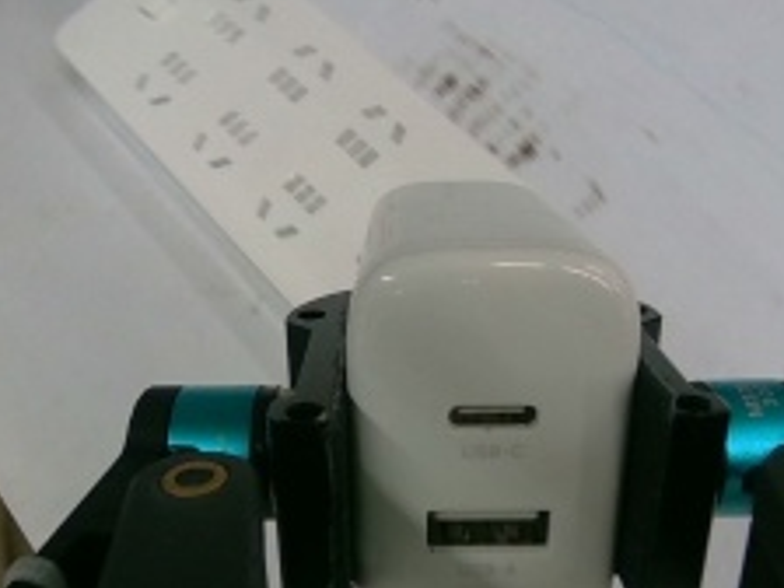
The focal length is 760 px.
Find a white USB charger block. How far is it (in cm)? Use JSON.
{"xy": [488, 439], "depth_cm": 9.1}
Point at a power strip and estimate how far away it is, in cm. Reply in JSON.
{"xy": [260, 110], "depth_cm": 28.7}
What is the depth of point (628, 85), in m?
0.29
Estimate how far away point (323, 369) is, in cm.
9.5
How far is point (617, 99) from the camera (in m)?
0.29
